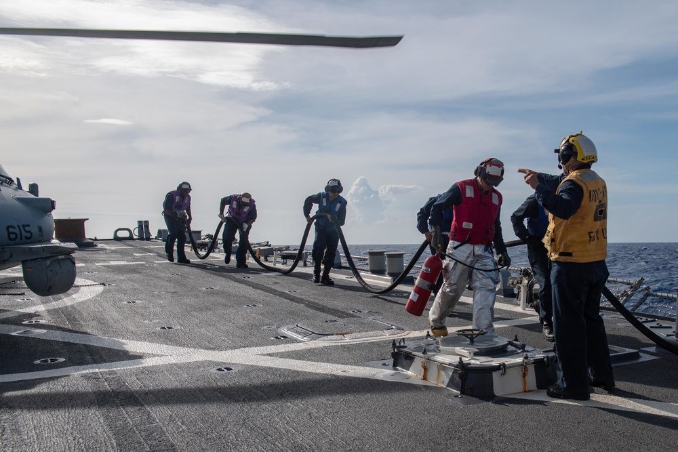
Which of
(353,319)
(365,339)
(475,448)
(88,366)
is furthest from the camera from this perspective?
(353,319)

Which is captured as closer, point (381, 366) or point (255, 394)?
point (255, 394)

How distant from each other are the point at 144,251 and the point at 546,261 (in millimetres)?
16522

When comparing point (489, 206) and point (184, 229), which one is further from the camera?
point (184, 229)

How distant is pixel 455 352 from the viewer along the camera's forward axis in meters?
4.62

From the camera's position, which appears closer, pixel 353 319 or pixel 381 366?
pixel 381 366

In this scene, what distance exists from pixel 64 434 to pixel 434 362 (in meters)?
2.74

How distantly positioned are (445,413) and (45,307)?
6.69 m

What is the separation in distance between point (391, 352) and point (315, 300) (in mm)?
3881

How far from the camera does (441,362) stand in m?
4.47

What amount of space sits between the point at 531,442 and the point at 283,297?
631cm

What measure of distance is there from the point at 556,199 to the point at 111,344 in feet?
15.3

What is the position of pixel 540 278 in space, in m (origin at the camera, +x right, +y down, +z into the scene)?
(2.33, 0.60, 6.38)

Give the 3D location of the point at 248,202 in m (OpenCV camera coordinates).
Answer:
(-2.51, -0.66, 15.37)

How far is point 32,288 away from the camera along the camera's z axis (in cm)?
679

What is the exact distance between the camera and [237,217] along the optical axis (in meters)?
15.2

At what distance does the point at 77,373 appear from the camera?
15.7 ft

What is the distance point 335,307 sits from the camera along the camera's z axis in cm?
827

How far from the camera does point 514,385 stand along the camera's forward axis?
4312 millimetres

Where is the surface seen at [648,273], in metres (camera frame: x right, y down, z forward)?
(22.57, 3.46, 40.34)

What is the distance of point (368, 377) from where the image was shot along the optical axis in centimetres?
471

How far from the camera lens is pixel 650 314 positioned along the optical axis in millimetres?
7379

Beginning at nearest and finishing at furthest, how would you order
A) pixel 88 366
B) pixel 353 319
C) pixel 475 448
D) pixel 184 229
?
pixel 475 448
pixel 88 366
pixel 353 319
pixel 184 229
